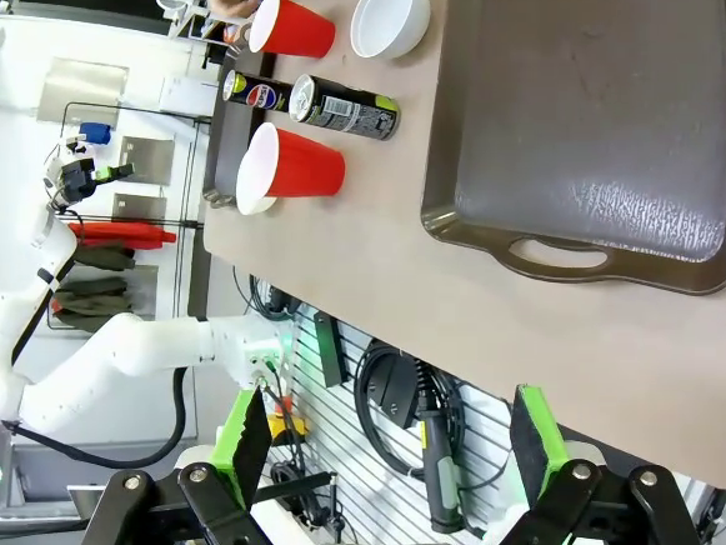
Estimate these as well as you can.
the point at <331, 295> further than 30 centimetres from cam
[A] No [B] Yes
=> [B]
Farther one, the point at <429, 235> or the point at <359, 65>?
[A] the point at <359, 65> [B] the point at <429, 235>
=> [A]
what is distance between the point at <180, 153> and the point at <429, 235>
[A] 217.5 centimetres [B] 831.8 centimetres [C] 425.3 centimetres [D] 1626.7 centimetres
=> [C]
Has the point at <180, 153> got more than 900 centimetres of space between it and the camera?
[A] Yes [B] No
=> [B]
